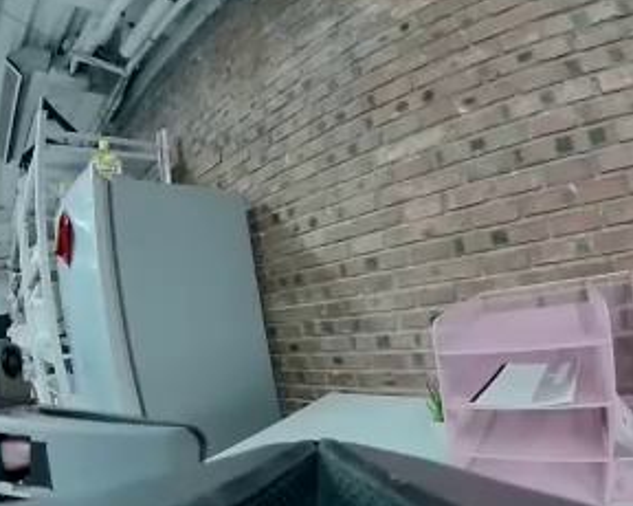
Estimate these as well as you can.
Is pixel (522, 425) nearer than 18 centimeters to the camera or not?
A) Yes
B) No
B
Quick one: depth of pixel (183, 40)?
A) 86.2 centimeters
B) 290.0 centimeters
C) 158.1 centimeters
C
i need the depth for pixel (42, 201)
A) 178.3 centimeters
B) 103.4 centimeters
B
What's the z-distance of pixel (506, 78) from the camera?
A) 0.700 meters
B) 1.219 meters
A
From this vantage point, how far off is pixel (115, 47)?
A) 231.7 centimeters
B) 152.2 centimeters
B
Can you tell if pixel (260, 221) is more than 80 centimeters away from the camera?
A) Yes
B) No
A
